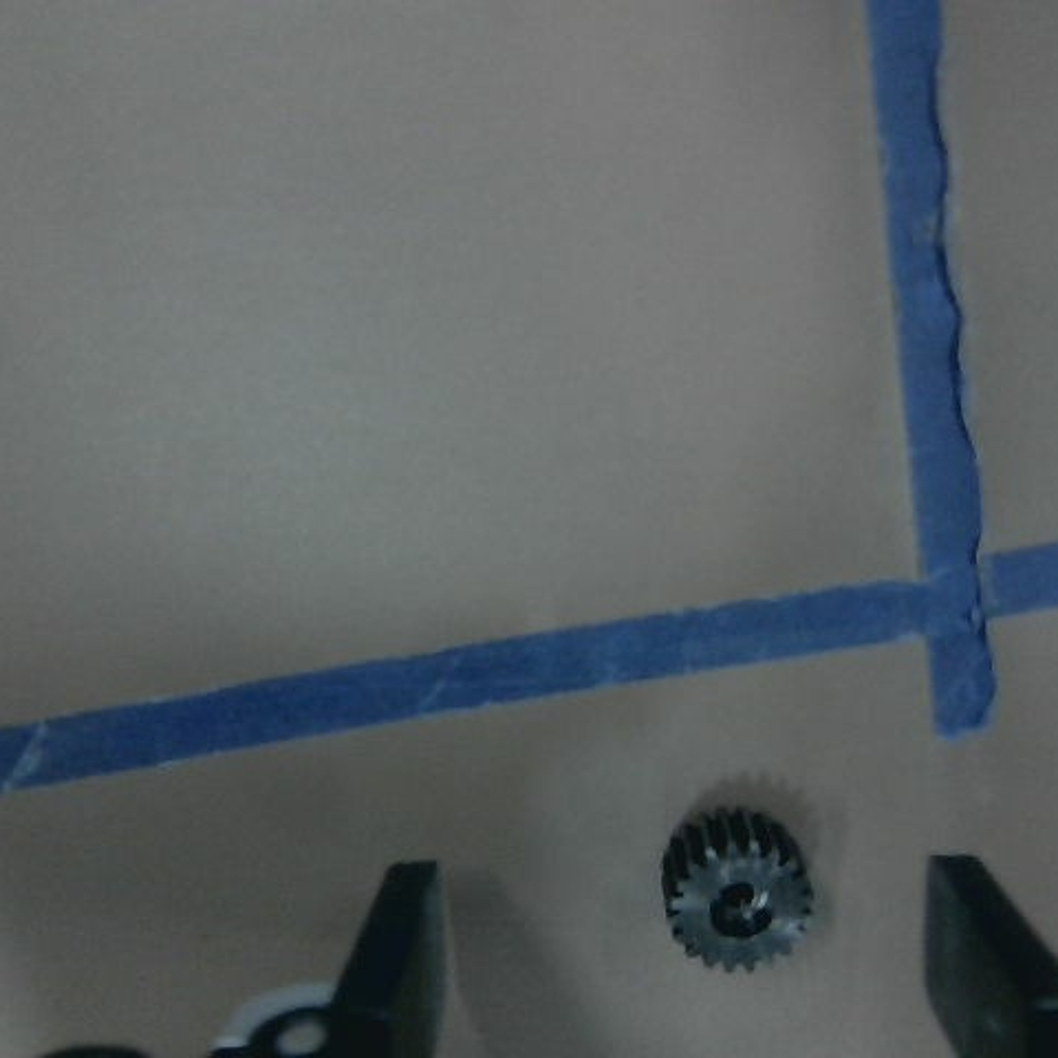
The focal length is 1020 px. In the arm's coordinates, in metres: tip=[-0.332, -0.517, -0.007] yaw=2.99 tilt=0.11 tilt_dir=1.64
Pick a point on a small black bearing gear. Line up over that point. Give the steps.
Small black bearing gear: pixel (739, 893)
Spot straight below the gripper: (680, 898)
Offset right in the picture ≈ 0.009 m
Offset up in the picture ≈ 0.001 m
Picture right, in the arm's axes = (cos(yaw), sin(yaw)) = (cos(2.99), sin(2.99)) = (-0.989, 0.151)
Picture up, in the arm's axes = (-sin(yaw), cos(yaw)) = (-0.151, -0.989)
Move = offset right × picture right + offset up × picture up = 0.009 × (-0.989, 0.151) + 0.001 × (-0.151, -0.989) = (-0.009, 0.000) m
Goal = tip + move = (-0.332, -0.517) + (-0.009, 0.000) = (-0.341, -0.517) m
Length of the move = √((-0.009)² + 0.000²) = 0.009 m
Lined up before the move (within 0.02 m)? 0.009 < 0.02, so yes
